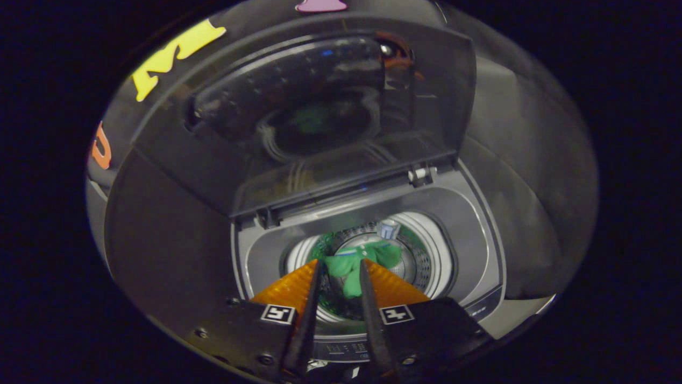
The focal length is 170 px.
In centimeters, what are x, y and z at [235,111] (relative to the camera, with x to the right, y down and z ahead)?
(-8.8, -7.6, 10.8)

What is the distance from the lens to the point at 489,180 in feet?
1.200

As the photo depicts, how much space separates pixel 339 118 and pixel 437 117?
113 mm

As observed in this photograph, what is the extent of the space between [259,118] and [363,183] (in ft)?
0.506

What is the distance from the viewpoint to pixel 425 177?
0.679 ft

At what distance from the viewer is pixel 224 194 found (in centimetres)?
19.6

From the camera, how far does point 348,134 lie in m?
0.162

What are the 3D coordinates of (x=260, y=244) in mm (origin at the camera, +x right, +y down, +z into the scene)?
(-121, 89, 226)

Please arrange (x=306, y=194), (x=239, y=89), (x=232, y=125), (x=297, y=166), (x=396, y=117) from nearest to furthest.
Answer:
1. (x=239, y=89)
2. (x=232, y=125)
3. (x=396, y=117)
4. (x=297, y=166)
5. (x=306, y=194)

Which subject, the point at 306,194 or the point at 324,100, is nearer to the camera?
the point at 324,100

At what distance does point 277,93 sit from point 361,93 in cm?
6.8

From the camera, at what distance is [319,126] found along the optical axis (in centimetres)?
14.7

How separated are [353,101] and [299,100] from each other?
4.6 cm

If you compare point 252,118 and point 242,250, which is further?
point 242,250

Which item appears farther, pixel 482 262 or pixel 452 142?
pixel 452 142

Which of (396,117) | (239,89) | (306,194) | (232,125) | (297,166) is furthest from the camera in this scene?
(306,194)

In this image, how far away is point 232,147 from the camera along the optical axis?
0.141 m

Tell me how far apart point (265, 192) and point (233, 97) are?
143 mm

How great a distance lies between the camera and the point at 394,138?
0.584 feet

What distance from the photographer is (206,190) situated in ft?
0.588

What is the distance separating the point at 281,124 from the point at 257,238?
18.2 centimetres

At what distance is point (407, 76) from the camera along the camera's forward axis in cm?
11.0

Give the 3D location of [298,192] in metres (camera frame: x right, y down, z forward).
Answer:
(-0.055, 0.000, 0.220)
